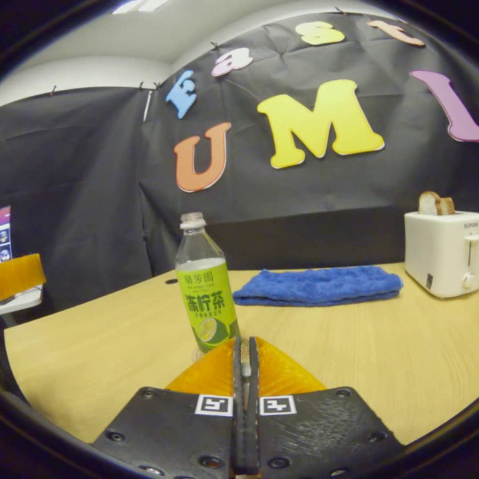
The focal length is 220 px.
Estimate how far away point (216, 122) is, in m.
0.701
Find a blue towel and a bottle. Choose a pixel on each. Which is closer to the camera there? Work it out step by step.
Blue towel: pixel (329, 287), depth: about 40.4 cm
Bottle: pixel (199, 258), depth: about 21.9 cm
Depths: 21.9 < 40.4
Closer to the camera: bottle
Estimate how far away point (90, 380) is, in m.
0.195
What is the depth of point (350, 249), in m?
0.533
